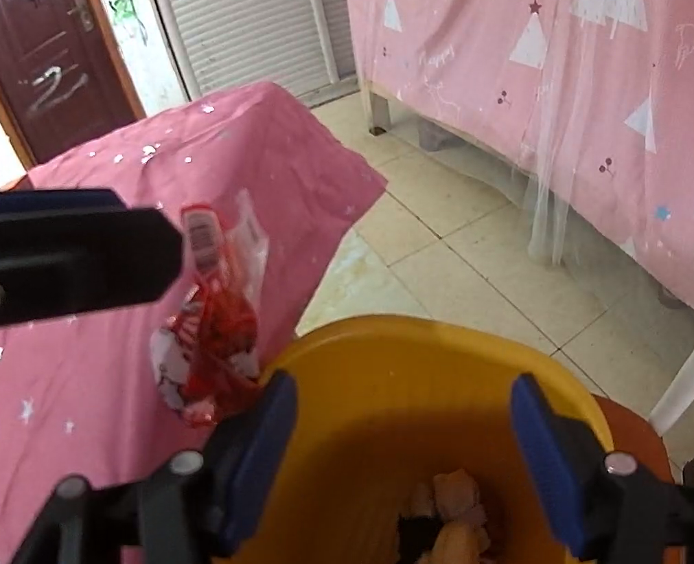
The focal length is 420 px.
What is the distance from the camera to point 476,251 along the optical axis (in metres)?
1.17

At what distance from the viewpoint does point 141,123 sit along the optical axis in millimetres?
344

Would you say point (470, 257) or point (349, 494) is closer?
point (349, 494)

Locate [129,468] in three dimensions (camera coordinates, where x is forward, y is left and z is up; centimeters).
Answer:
(11.5, 7.3, -5.9)

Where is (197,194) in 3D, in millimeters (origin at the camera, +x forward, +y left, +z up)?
(218, 83, 47)

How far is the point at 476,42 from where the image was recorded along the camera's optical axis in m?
0.98

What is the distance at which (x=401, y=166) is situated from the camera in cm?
154.9

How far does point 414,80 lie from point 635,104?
78.8 cm

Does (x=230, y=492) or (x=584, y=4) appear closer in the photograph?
(x=230, y=492)

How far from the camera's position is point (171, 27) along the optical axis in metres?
1.58

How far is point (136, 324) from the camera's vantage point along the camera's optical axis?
158mm

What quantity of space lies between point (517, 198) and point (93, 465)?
1216mm

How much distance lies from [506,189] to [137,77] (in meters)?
2.22

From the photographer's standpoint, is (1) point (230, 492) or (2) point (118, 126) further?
(2) point (118, 126)

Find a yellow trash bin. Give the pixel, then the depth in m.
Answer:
(396,342), 0.255 m

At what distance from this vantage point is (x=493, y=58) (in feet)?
3.13

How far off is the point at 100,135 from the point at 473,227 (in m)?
2.37

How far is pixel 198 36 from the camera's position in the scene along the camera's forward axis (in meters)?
1.67
